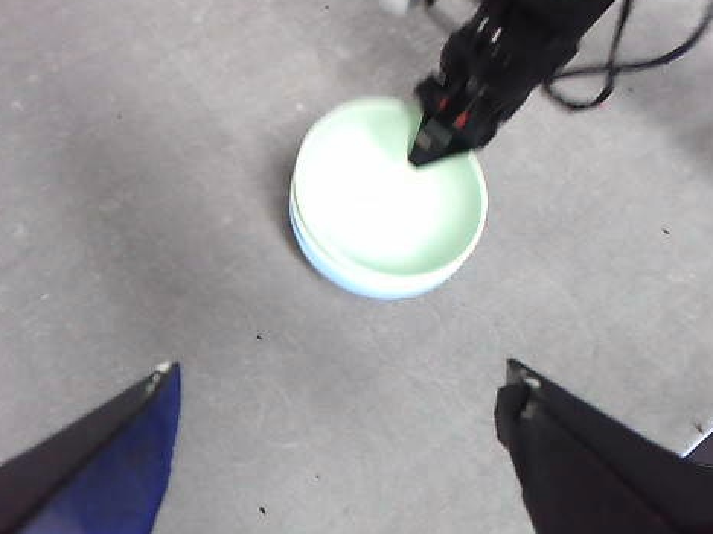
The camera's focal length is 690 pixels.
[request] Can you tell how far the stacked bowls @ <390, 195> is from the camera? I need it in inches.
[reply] approx. 20 inches
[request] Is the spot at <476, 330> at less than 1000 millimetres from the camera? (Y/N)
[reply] Y
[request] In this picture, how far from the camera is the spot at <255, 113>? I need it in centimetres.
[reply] approx. 62 centimetres
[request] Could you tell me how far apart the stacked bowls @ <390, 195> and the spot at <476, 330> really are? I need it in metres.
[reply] approx. 0.13 metres
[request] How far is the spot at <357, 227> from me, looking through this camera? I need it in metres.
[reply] approx. 0.50 metres
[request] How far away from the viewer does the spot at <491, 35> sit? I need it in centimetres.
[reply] approx. 39 centimetres
